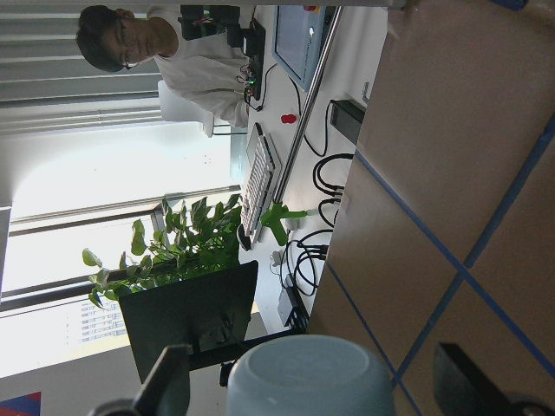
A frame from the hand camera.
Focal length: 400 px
**Which is farther out, the point at [274, 169] or the point at [190, 87]? Tell me briefly.**
The point at [190, 87].

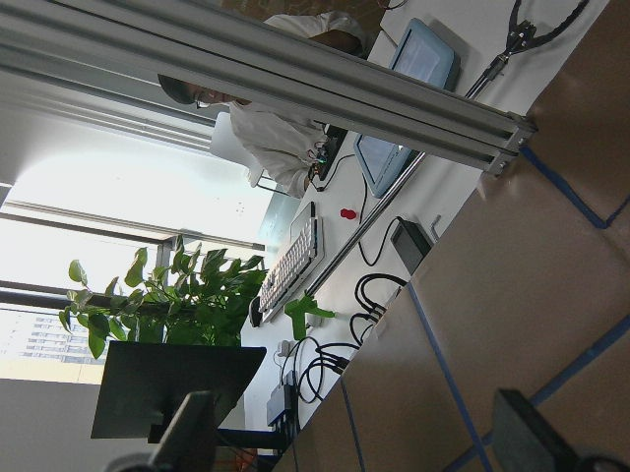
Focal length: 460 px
**Which is farther out, the point at [327, 190] or the point at [415, 374]? Tell me briefly.**
The point at [327, 190].

